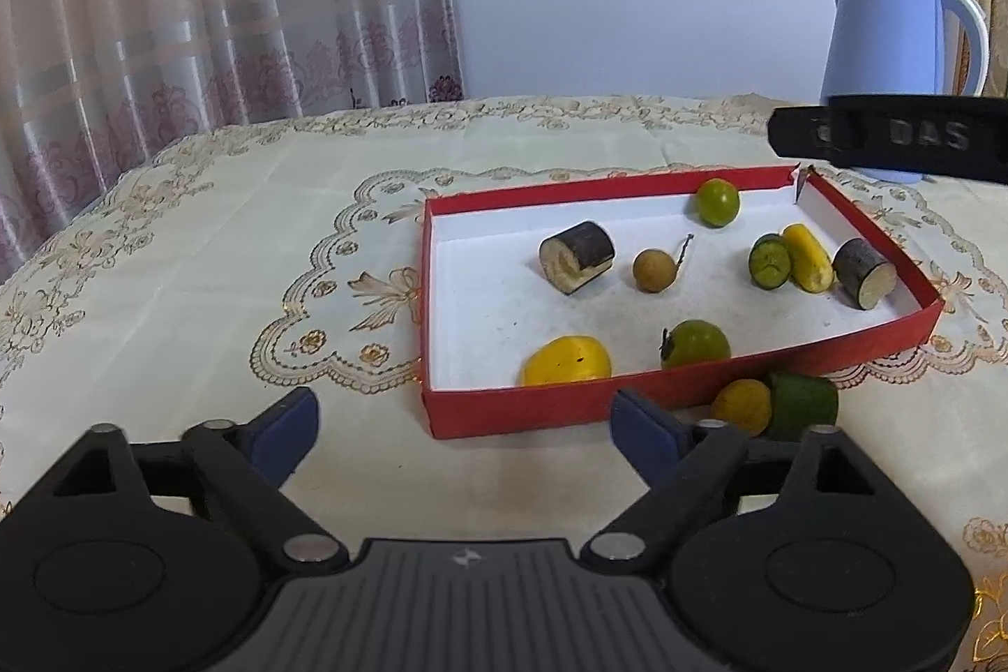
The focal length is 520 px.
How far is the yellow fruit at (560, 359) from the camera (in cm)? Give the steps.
Actual size ≈ 4.3 cm
Opposite edges: (523, 364), (608, 355)
Size in pixels = √((608 − 523)² + (364 − 355)²) = 85 px
Distance from the camera = focal length × actual size ÷ size in pixels = 520 × 4.3 ÷ 85 = 26.3 cm
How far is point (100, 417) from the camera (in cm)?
26.0
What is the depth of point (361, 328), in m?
0.315
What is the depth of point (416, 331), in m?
0.309
